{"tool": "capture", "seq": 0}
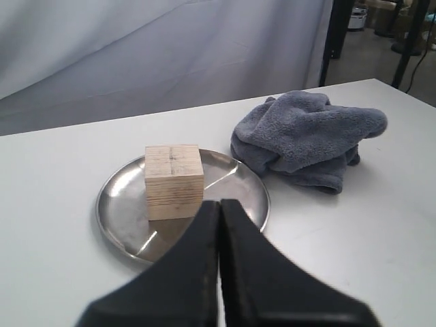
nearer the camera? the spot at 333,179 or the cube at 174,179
cube at 174,179
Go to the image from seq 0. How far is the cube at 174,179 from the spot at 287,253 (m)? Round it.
0.18
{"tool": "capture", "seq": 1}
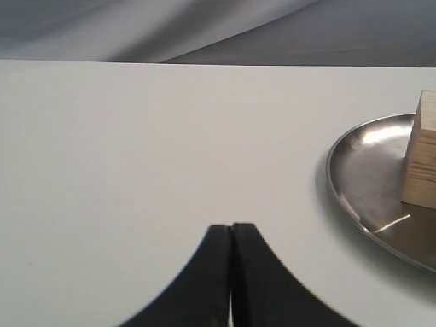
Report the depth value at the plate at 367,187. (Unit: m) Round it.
0.41
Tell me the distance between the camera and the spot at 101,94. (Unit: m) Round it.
0.61
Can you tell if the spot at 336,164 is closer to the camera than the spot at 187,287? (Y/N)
N
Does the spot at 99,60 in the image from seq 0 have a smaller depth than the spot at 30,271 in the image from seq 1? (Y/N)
N
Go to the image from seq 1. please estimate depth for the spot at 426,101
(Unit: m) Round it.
0.38
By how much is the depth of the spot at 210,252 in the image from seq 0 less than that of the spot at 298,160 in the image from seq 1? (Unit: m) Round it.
0.37
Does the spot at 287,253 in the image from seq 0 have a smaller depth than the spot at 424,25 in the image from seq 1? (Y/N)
Y
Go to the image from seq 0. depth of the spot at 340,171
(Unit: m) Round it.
0.56
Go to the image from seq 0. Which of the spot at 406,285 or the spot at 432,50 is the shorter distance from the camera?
spot at 406,285
